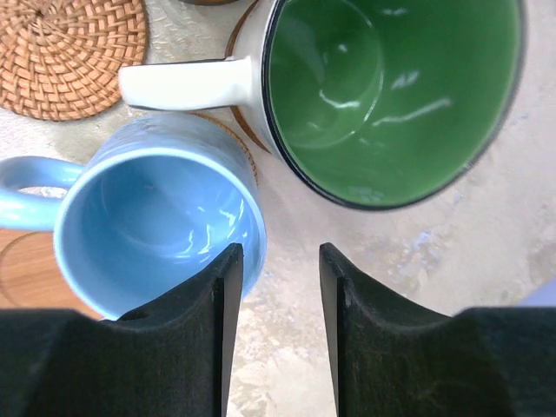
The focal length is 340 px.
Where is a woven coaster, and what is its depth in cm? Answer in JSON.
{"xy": [64, 48], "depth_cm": 18.7}
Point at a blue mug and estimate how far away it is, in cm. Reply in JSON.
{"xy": [165, 195], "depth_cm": 22.6}
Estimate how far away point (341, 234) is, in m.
0.28
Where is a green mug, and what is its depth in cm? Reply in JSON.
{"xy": [379, 97], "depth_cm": 21.3}
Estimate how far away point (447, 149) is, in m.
0.15
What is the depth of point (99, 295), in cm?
15.6
